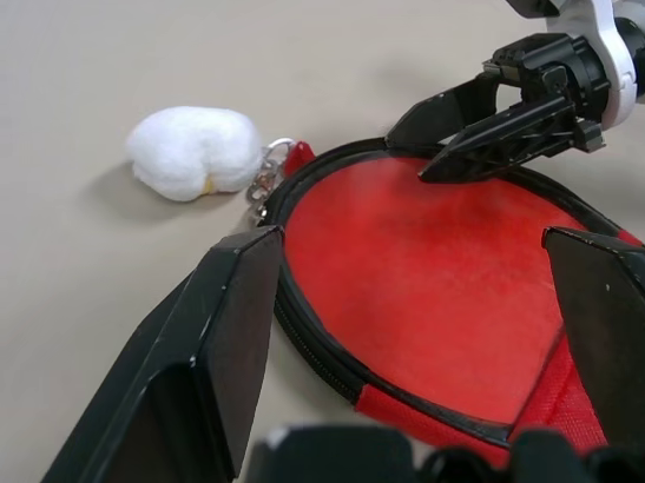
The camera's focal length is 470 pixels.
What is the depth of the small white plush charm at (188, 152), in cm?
22.0
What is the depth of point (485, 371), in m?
0.190
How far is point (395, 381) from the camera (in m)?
0.180
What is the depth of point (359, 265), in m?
0.219
